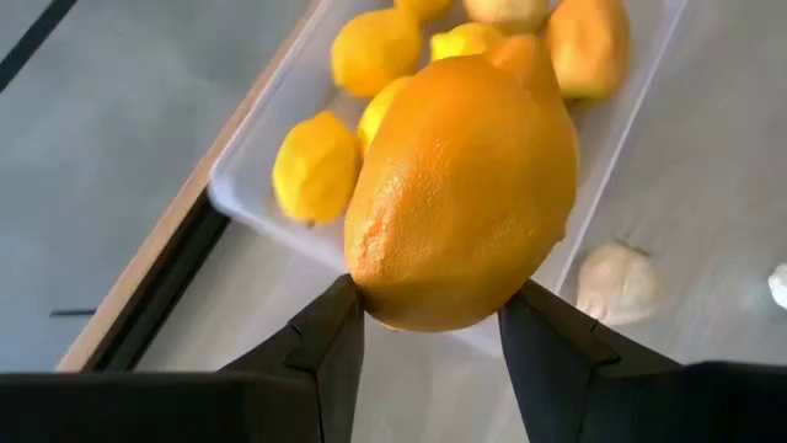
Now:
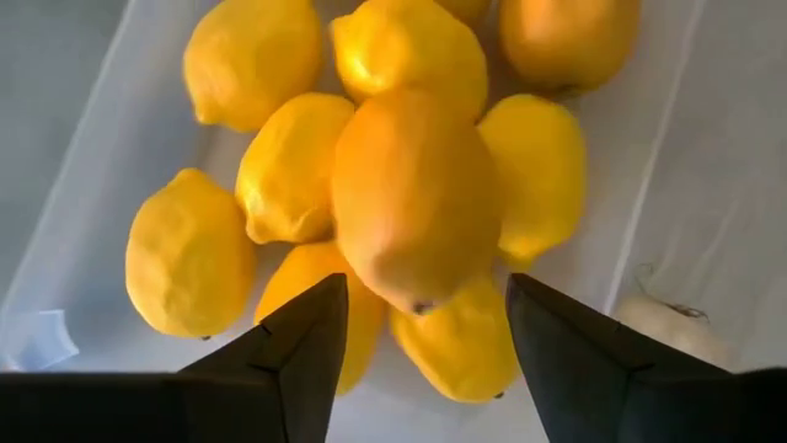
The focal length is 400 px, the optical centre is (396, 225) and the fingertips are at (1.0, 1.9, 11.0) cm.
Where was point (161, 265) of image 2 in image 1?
[305, 164]
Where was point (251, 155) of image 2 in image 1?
[370, 109]
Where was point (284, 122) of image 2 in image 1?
[396, 90]
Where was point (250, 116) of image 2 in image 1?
[370, 85]
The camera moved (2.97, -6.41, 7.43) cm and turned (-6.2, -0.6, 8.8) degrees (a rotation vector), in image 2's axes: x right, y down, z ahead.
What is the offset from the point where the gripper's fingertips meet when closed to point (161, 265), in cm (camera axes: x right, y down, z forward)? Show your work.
In image 1: (305, 164)
Lens distortion: small
With the camera's turn undone = (305, 164) rotated by (6.2, 0.6, -8.8) degrees = (296, 134)
Parallax in x = 296 − 161 = 135 px
Pixels from centre = 296 − 396 = -100 px
Depth = (focal length × move right − pixels from centre × move ahead) / parallax = (400 × 2.97 − (-100) × 7.43) / 135 = (1188 − (-743)) / 135 = 1931 / 135 = 14.3 cm
Right of the camera = (x − centre x) × depth / focal length = (161 − 396) × 14.3 / 400 = -8.4 cm
Down from the camera = (y − centre y) × depth / focal length = (265 − 225) × 14.3 / 400 = 1.4 cm
Offset = (right, down, depth) − fingertips = (-8.4, 1.4, 14.3) − (1.0, 1.9, 11.0) = (-9.4, -0.5, 3.3) cm
Between the fingers? no
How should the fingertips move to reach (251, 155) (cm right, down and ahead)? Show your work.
In image 1: (370, 109)
Lens distortion: small
With the camera's turn undone = (370, 109) rotated by (6.2, 0.6, -8.8) degrees = (352, 66)
Parallax in x = 352 − 251 = 101 px
Pixels from centre = 352 − 396 = -44 px
Depth = (focal length × move right − pixels from centre × move ahead) / parallax = (400 × 2.97 − (-44) × 7.43) / 101 = (1188 − (-326.92)) / 101 = 1514.92 / 101 = 15.0 cm
Right of the camera = (x − centre x) × depth / focal length = (251 − 396) × 15.0 / 400 = -5.4 cm
Down from the camera = (y − centre y) × depth / focal length = (155 − 225) × 15.0 / 400 = -2.6 cm
Offset = (right, down, depth) − fingertips = (-5.4, -2.6, 15.0) − (1.0, 1.9, 11.0) = (-6.4, -4.5, 4.0) cm
Between the fingers? no
